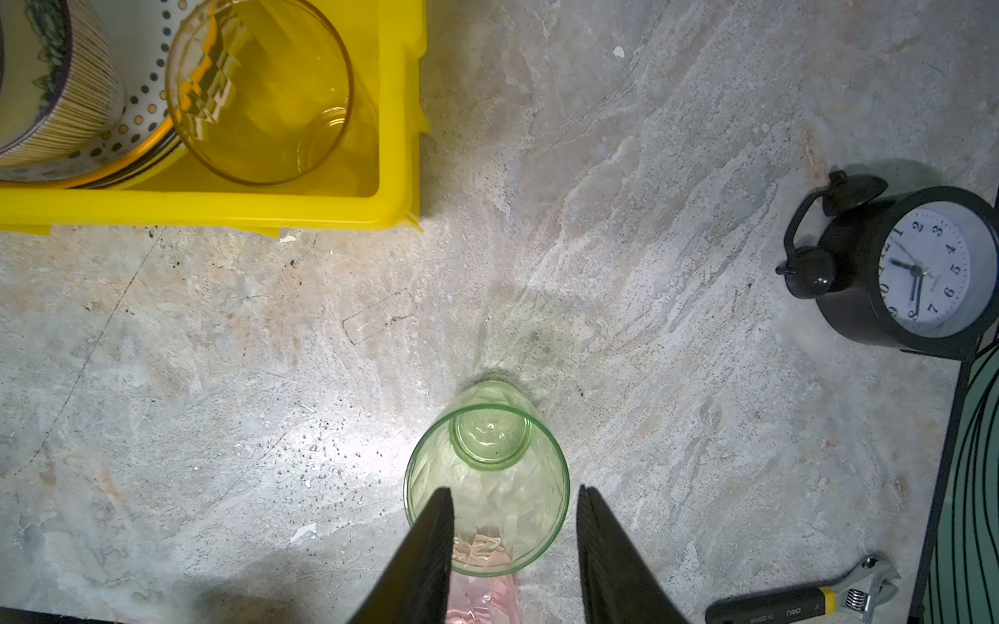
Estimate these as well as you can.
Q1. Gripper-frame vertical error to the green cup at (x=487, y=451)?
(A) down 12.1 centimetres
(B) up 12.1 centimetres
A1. A

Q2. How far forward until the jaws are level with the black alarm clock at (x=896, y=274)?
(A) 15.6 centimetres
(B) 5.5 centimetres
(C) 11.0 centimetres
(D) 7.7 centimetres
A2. A

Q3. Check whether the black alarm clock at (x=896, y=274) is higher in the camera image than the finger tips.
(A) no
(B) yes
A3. B

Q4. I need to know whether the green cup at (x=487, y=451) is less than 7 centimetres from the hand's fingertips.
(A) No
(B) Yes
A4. A

